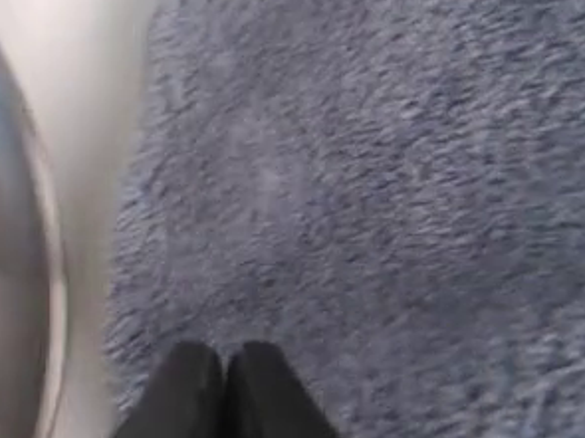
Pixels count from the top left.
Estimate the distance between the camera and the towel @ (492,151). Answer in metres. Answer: 0.18 meters
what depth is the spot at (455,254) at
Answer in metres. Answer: 0.17 meters
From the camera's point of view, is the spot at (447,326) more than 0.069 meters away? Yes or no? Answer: yes
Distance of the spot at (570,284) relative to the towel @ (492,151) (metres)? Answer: 0.03 meters
